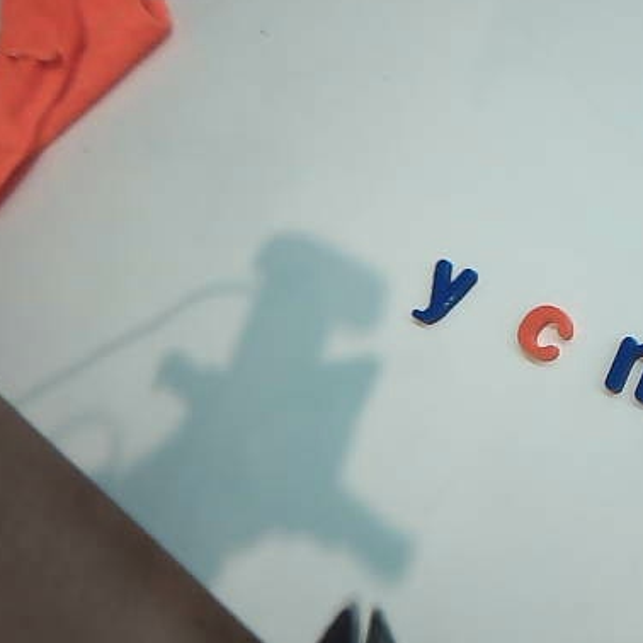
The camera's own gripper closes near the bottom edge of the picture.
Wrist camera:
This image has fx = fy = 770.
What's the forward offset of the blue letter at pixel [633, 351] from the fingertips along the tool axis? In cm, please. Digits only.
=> 19.9
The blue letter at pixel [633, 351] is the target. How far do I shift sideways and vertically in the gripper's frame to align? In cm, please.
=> 8.6 to the right / 9.5 down
